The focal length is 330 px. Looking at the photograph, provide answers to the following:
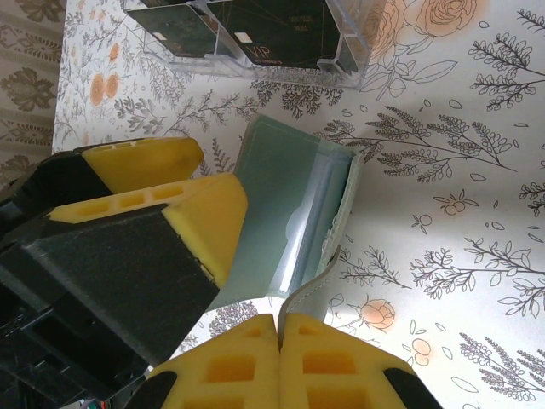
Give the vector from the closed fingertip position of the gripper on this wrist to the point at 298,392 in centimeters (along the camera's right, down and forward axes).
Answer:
(0.3, -0.3, -3.6)

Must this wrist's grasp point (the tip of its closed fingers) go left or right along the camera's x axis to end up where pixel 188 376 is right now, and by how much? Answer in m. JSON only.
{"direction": "left", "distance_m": 0.017}

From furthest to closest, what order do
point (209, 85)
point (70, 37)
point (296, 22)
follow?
point (70, 37) > point (209, 85) > point (296, 22)

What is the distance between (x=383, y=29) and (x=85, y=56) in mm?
416

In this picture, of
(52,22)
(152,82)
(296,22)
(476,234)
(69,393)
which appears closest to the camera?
(69,393)

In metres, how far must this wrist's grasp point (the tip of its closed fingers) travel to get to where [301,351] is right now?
0.02

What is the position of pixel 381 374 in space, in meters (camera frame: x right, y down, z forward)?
(0.020, 0.032, 0.061)

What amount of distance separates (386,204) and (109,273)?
139 millimetres

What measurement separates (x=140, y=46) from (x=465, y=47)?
31.5cm

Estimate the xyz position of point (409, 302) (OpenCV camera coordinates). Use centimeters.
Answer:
(6.9, 5.1, 17.1)

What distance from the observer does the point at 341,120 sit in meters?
0.20

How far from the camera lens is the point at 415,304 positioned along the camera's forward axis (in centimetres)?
16.9

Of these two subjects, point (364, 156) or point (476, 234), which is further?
point (364, 156)

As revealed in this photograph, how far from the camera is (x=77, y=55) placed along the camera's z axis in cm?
45.5

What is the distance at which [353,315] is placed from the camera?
0.625ft

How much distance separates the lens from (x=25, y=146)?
0.55 meters

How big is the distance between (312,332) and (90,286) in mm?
62

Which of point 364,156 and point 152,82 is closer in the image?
point 364,156

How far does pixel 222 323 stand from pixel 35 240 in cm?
19.6

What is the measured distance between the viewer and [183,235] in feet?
0.33

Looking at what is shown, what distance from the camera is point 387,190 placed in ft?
0.59

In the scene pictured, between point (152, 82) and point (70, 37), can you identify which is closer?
point (152, 82)

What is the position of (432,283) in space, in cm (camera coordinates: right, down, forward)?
(7.8, 3.9, 16.4)

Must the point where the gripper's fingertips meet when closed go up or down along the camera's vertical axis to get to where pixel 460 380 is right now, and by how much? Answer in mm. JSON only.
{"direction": "down", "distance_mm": 48}

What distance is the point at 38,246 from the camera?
0.273 feet

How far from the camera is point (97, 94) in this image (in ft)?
1.35

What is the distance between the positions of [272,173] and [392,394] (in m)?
0.12
